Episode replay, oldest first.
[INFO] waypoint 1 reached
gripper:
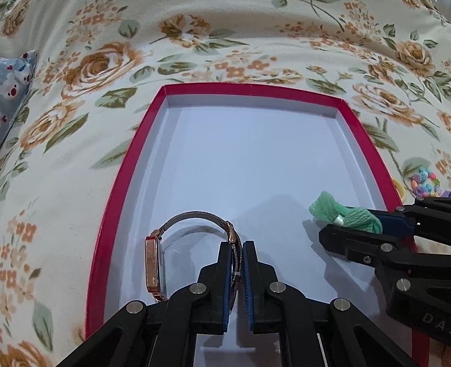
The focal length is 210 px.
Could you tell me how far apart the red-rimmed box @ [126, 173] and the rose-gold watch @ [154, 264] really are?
Approximately 0.073 meters.
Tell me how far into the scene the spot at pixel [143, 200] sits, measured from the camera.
Approximately 0.153 meters.
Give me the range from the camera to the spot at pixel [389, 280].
Approximately 0.062 meters.
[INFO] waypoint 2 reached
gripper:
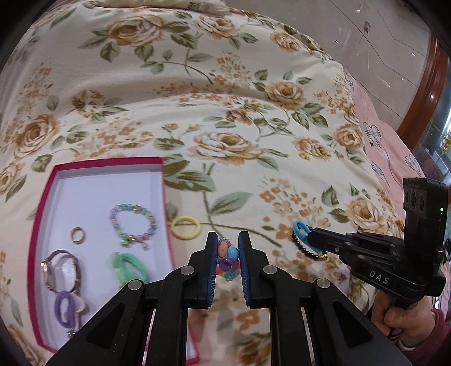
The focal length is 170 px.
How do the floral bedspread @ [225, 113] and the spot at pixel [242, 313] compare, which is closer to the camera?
The spot at pixel [242, 313].
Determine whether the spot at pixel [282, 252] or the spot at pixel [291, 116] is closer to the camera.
The spot at pixel [282, 252].
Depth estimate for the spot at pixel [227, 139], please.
Approximately 0.379 meters.
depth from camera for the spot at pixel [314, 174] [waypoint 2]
Approximately 0.375 meters.
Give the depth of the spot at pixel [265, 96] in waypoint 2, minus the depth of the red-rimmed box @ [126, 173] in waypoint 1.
0.409 meters.
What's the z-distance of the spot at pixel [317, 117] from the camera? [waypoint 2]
Approximately 0.593 meters.
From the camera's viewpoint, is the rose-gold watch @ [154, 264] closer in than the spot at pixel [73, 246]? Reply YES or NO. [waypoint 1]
YES.
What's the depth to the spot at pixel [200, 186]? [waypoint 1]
Approximately 0.161 meters.
